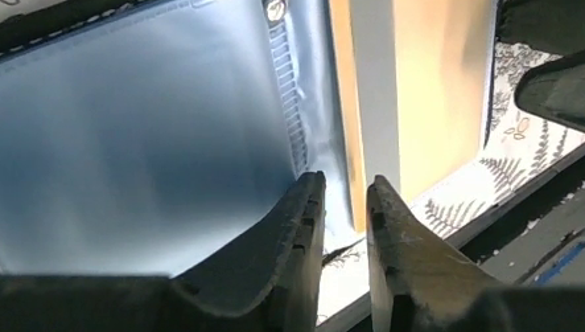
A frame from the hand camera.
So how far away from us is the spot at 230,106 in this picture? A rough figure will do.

12 cm

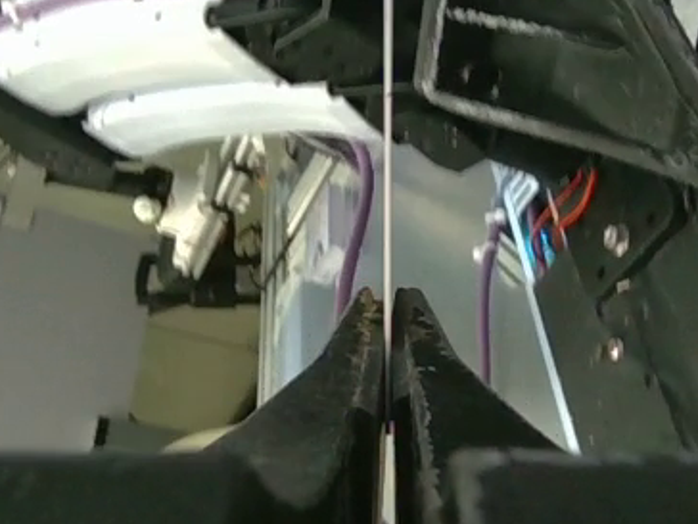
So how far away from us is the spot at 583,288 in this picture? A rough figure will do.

43 cm

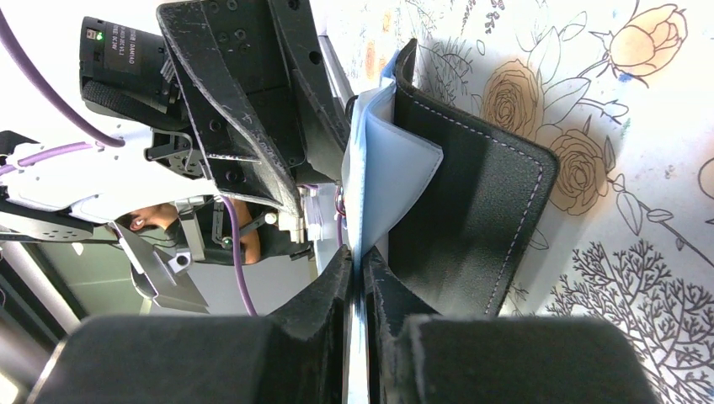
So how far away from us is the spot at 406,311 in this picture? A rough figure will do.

8 cm

